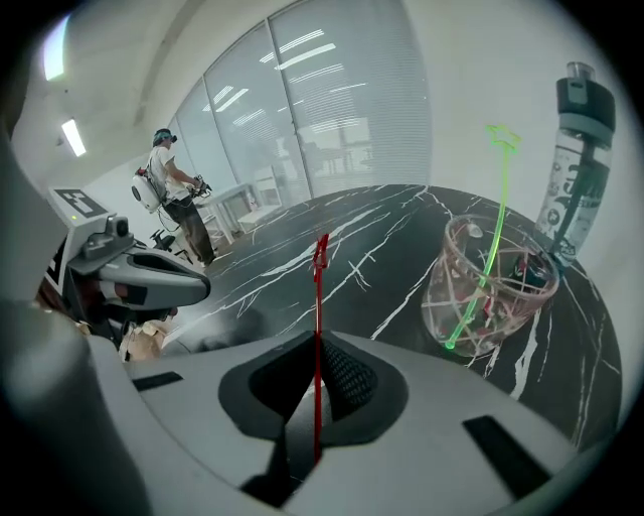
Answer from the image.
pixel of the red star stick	(319,334)
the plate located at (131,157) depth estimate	No plate in view
